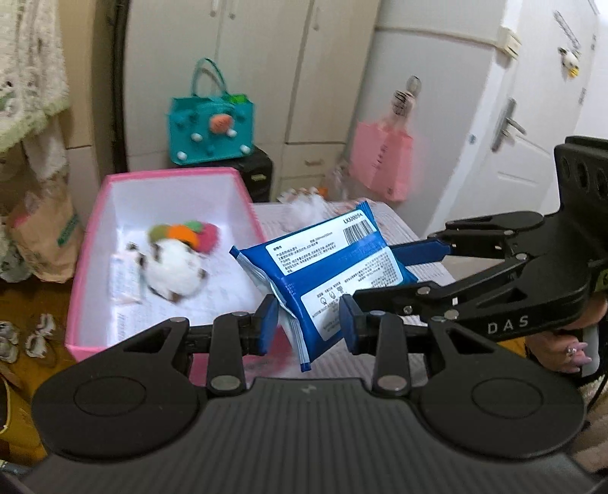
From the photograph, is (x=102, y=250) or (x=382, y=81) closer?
(x=102, y=250)

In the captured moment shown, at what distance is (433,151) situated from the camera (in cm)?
93.3

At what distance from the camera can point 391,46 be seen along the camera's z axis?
1.02m

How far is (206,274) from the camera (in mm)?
345

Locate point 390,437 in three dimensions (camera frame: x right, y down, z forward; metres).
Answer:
(0.016, 0.039, 0.042)

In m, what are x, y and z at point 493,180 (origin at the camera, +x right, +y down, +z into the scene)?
(0.768, -0.221, 0.968)

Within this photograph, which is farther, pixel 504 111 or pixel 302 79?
pixel 302 79

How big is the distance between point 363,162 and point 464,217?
0.49m

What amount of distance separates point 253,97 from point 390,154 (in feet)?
1.95

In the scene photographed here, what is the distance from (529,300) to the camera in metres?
0.10

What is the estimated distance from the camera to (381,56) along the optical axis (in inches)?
43.08

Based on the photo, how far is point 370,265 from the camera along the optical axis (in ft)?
0.61

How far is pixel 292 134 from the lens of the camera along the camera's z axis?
1236 millimetres

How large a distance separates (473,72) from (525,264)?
2.971 feet

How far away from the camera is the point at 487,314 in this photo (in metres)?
0.10

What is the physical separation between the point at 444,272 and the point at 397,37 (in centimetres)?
106.4

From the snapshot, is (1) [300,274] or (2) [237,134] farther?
(2) [237,134]

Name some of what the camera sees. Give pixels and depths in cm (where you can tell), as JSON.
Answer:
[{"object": "pink bag", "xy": [380, 159], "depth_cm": 110.5}, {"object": "colourful plush", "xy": [186, 233], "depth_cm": 35.9}, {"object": "white plush toy", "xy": [173, 271], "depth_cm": 30.0}, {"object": "blue soft packet", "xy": [323, 277], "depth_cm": 16.7}, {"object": "pink box", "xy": [88, 243]}]
